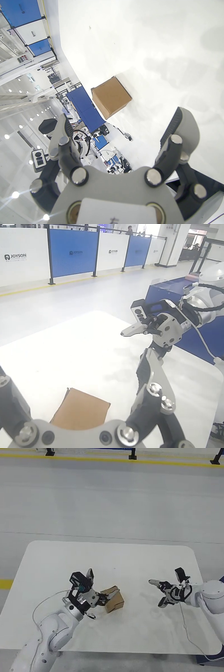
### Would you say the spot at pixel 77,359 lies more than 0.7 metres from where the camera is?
No

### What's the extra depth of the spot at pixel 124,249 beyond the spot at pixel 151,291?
3.6 metres

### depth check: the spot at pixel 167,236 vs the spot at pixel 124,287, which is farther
The spot at pixel 167,236

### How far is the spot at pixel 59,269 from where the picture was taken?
3.1 metres

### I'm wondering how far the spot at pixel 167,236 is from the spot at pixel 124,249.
2.0 metres

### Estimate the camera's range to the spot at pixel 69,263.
3.2 metres

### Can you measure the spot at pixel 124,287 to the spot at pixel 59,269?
1.6 metres

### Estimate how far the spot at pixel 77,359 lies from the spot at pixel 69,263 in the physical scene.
3.4 metres

